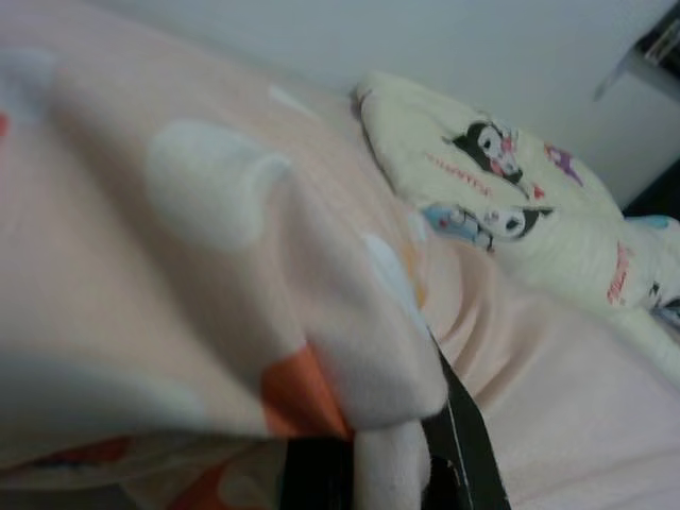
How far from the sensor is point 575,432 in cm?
11.1

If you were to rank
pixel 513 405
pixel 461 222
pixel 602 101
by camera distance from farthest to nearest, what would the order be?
pixel 602 101 > pixel 461 222 > pixel 513 405

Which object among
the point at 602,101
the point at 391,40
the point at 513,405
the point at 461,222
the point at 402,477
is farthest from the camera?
the point at 602,101

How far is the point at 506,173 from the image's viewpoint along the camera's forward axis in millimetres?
917

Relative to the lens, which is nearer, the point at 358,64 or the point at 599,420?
the point at 599,420

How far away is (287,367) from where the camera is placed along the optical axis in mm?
61

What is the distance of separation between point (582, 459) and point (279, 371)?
8.9 centimetres

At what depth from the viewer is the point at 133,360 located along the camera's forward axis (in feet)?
0.21

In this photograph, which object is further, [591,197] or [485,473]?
[591,197]

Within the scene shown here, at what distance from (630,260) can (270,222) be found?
826mm

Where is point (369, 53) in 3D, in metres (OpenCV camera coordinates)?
(0.052, -0.408, 0.859)

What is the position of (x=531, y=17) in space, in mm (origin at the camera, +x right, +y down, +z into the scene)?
(392, -496, 880)

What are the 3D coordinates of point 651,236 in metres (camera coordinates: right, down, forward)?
(0.632, -0.040, 0.868)

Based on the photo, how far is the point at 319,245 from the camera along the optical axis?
64 millimetres

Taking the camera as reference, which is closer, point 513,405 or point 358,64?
point 513,405

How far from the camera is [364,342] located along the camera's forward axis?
0.06m

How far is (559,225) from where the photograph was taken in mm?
681

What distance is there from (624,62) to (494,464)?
126.6 centimetres

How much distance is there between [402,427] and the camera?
0.201 feet

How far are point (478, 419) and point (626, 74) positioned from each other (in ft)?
4.23

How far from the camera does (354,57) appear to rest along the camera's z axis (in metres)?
0.86

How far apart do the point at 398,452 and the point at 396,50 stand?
0.93 metres

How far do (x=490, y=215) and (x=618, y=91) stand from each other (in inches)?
29.76
